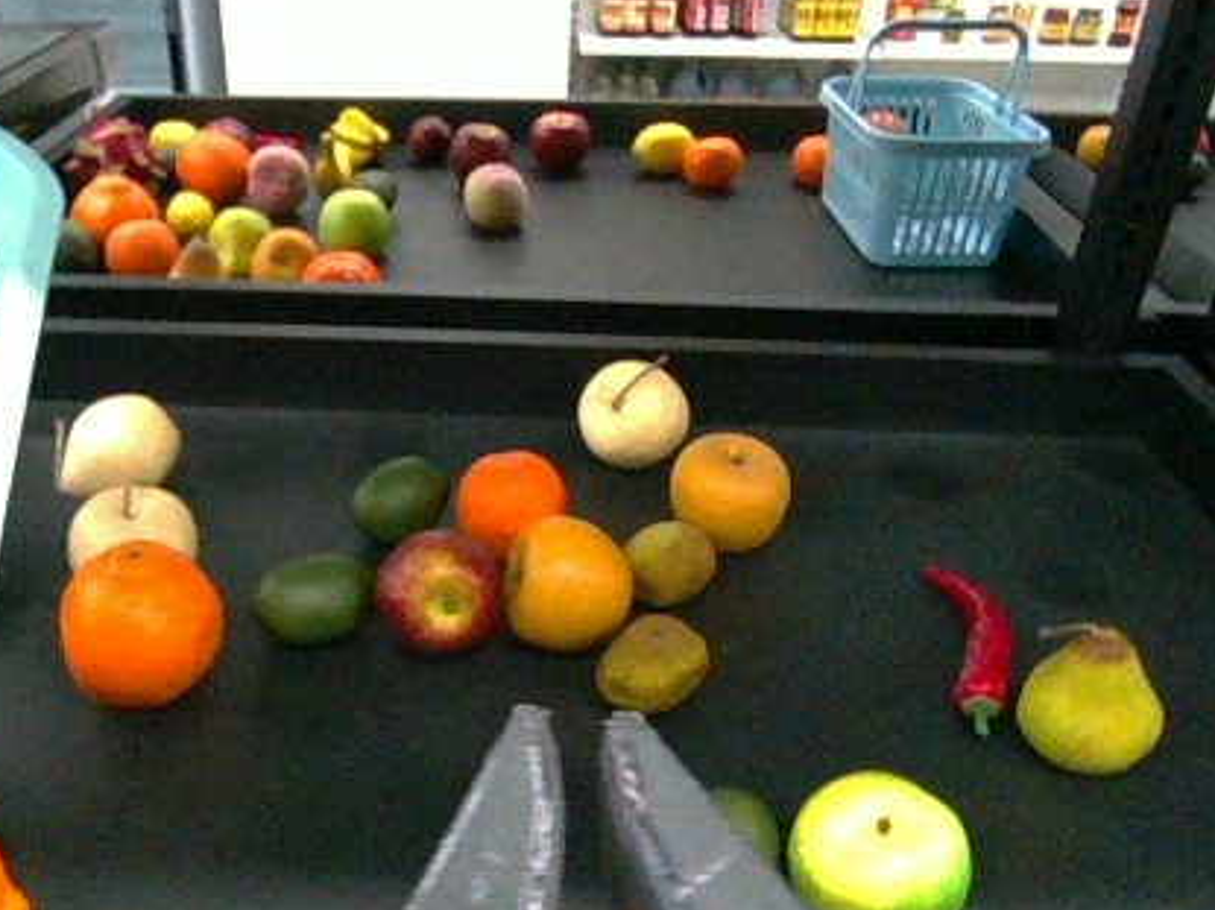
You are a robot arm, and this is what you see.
Which one is less deep in the scene, the green apple at (x=876, y=855) or the red chilli? the green apple
What's the red apple at (x=443, y=577)'s width? No need to be exact. ~0.08 meters
How far off is the green apple at (x=876, y=855) from the red apple at (x=443, y=577)? No need to be exact. ~0.31 meters
What's the camera's distance to the blue basket at (x=923, y=197)? No need to be exact. ~1.32 meters
